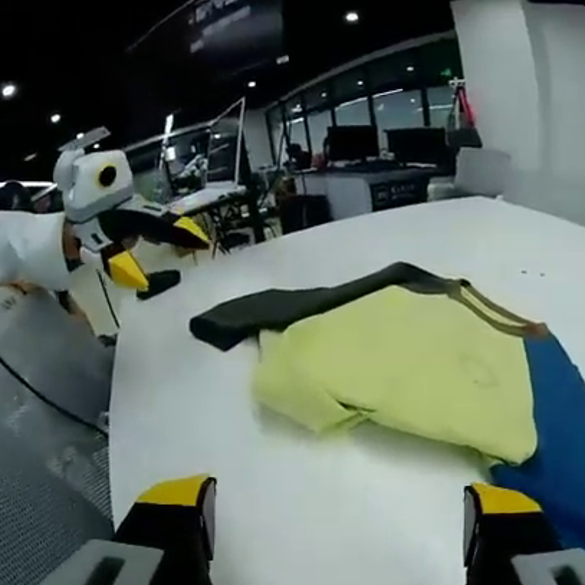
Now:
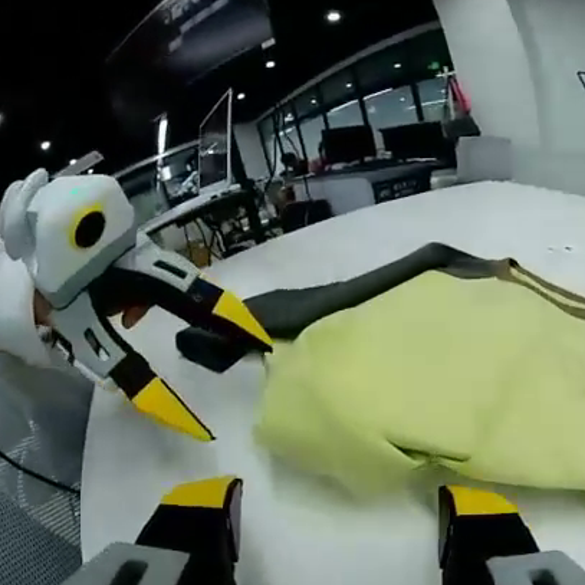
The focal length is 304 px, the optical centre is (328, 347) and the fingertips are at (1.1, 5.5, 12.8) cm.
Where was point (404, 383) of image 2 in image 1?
[349, 365]
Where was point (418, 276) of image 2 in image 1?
[382, 289]
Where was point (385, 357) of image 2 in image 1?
[340, 347]
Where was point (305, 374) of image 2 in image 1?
[286, 355]
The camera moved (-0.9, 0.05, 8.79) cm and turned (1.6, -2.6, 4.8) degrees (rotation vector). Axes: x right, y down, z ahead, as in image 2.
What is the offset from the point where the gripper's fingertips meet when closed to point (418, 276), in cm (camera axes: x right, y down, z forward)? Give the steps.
Match in image 1: (382, 289)
Lens distortion: too large to triangulate
Depth ≈ 27.6 cm
Right of the camera ≈ 8.6 cm
Down from the camera ≈ -6.7 cm
From the fingertips = (right, down, depth) − fingertips = (8.6, -6.7, 27.6) − (1.1, 5.5, 12.8) = (7.5, -12.2, 14.8) cm
Between the fingers? no
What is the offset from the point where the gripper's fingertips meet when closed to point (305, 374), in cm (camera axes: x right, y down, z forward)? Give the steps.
Match in image 1: (286, 355)
Lens distortion: small
Corrected for the turn = (286, 355) rotated by (-1.6, 2.6, -4.8) degrees = (301, 366)
Disparity in y = 366 − 374 = -8 px, too small to triangulate
Depth ≈ 13.6 cm
Right of the camera = (x − centre x) × depth / focal length = (305 − 328) × 13.6 / 304 = -1.0 cm
Down from the camera = (y − centre y) × depth / focal length = (374 − 347) × 13.6 / 304 = 1.2 cm
From the fingertips = (right, down, depth) − fingertips = (-1.0, 1.2, 13.6) − (1.1, 5.5, 12.8) = (-2.1, -4.3, 0.8) cm
Between the fingers? no
